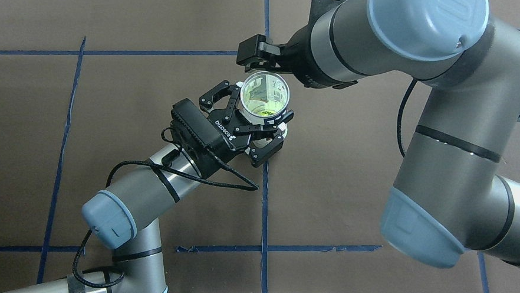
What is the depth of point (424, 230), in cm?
34.5
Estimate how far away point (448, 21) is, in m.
0.290
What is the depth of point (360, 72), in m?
0.390
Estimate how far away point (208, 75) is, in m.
0.881
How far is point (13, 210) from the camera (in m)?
0.772
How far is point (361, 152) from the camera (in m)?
0.821
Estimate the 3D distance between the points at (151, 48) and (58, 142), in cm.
26.7
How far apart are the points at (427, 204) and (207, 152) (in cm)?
28.4
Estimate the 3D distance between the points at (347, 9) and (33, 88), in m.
0.757
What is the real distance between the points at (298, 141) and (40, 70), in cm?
56.8
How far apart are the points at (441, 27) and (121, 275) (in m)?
0.560
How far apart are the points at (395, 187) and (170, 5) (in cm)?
72.4
